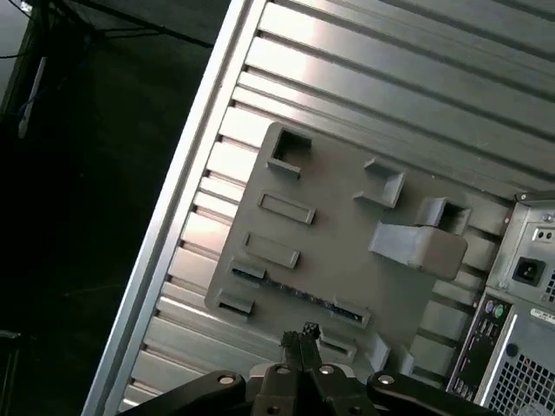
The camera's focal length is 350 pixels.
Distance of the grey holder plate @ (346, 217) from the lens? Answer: 35.7 cm or so.
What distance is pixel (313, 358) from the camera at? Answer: About 13.4 cm.
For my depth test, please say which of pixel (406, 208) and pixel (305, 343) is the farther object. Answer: pixel (406, 208)
